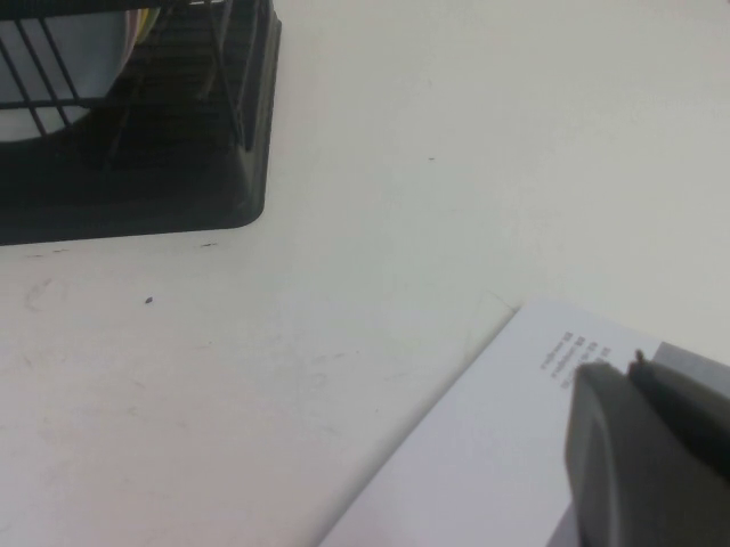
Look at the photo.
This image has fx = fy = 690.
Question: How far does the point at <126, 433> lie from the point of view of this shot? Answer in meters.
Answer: 0.267 m

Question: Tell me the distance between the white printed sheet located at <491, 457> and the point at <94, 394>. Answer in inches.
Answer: 6.3 in

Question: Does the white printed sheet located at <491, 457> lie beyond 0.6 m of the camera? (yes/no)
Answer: no

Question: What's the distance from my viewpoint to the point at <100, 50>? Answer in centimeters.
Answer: 37.9 cm

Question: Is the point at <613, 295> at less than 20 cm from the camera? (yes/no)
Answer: no

